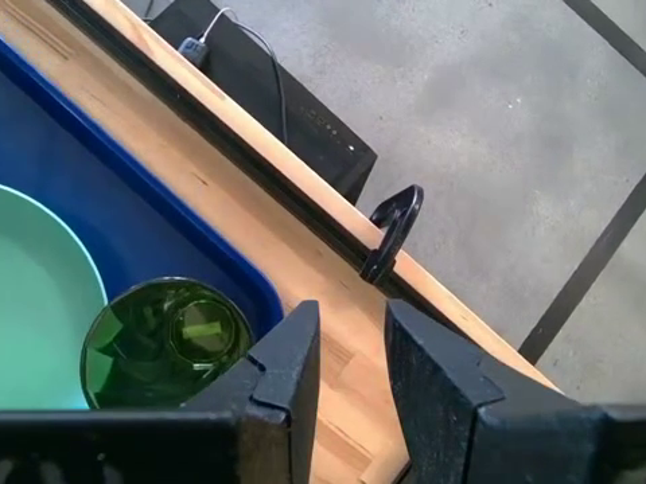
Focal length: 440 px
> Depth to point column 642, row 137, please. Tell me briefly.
Around 1.49 m.
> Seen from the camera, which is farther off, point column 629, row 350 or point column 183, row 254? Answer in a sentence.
Point column 629, row 350 is further.
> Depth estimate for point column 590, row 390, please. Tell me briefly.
1.37 m, roughly.
